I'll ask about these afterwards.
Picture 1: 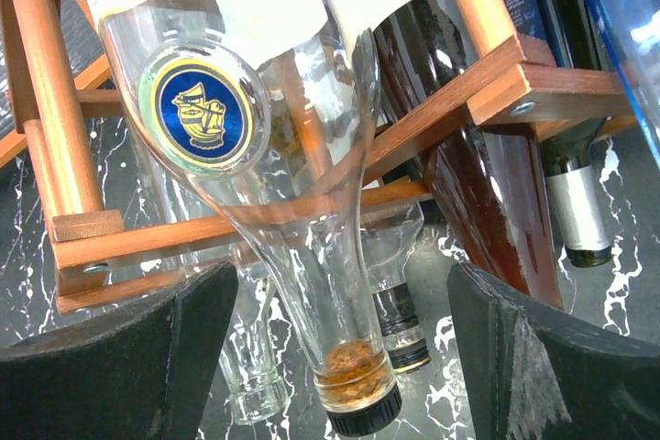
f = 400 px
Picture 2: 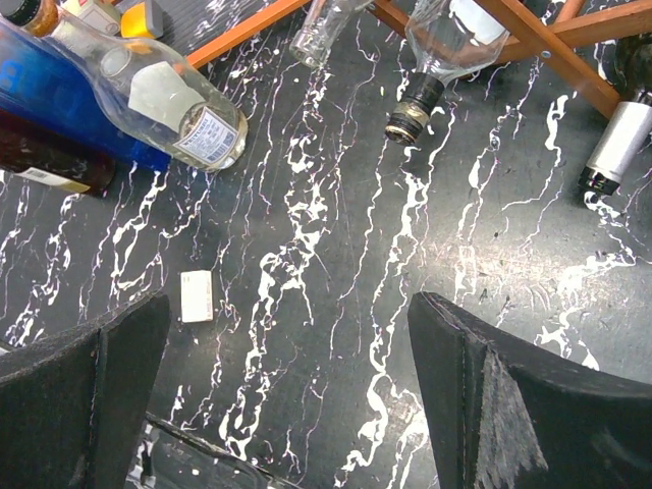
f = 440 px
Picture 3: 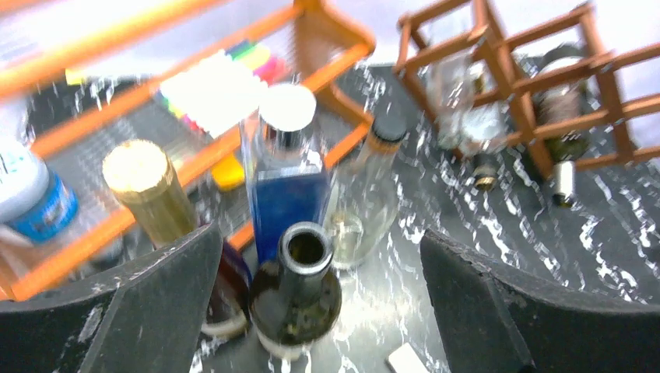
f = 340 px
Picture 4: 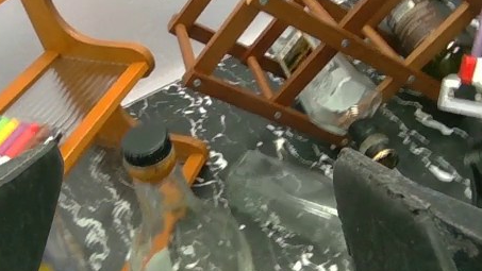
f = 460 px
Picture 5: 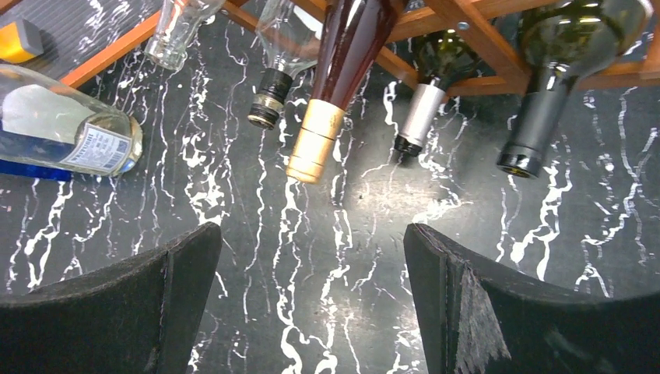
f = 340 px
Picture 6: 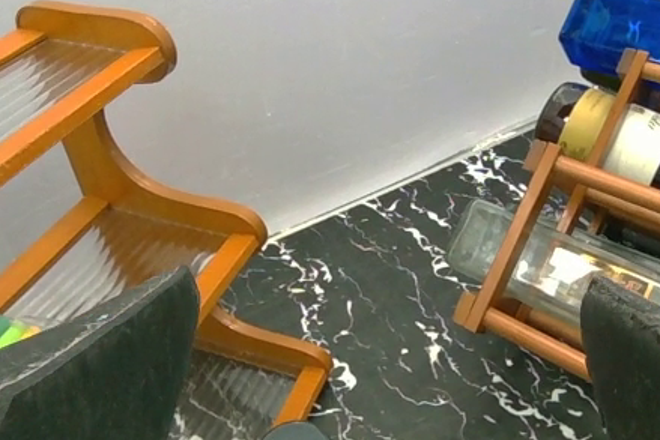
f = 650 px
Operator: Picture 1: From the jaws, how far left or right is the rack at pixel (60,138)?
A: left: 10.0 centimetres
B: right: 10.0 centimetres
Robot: A
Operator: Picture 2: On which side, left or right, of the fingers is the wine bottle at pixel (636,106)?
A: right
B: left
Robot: A
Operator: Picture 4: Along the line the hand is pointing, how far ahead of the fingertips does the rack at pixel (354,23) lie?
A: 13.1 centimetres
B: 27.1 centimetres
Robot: B
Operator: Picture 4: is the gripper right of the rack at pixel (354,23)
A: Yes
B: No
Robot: B
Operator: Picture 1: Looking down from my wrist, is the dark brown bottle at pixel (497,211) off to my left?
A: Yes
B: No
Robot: B
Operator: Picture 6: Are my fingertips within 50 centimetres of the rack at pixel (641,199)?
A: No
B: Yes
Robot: B
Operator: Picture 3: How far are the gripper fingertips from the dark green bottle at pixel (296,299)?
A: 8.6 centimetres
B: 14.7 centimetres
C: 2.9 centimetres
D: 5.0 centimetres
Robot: A
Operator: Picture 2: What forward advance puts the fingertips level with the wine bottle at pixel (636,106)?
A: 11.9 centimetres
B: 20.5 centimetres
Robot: B
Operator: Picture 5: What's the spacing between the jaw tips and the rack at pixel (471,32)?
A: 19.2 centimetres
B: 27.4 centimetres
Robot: A
